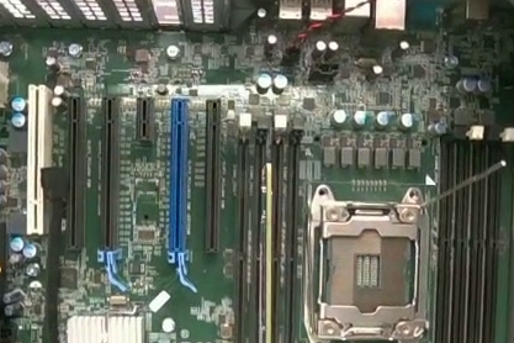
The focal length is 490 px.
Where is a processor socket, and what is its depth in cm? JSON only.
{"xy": [367, 248], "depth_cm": 29.7}
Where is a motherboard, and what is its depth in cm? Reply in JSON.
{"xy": [282, 193], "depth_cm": 29.6}
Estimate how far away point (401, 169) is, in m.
0.30
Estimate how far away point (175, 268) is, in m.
0.30
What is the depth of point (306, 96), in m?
0.30
